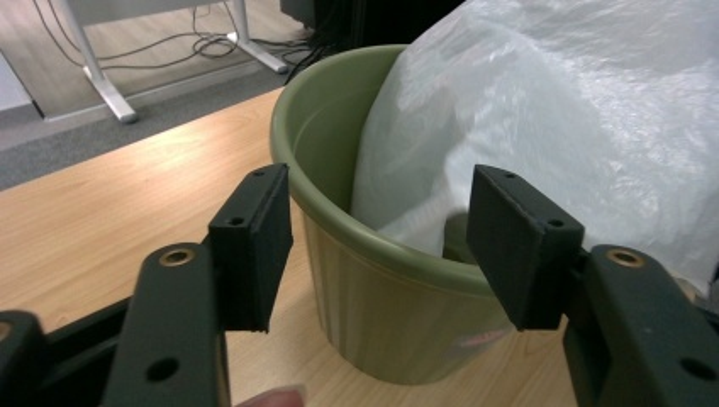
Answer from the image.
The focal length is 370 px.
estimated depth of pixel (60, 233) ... 370 mm
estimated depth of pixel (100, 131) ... 1461 mm
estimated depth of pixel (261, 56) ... 1956 mm
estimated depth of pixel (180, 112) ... 1593 mm
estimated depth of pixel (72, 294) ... 328 mm
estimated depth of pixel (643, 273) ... 67 mm
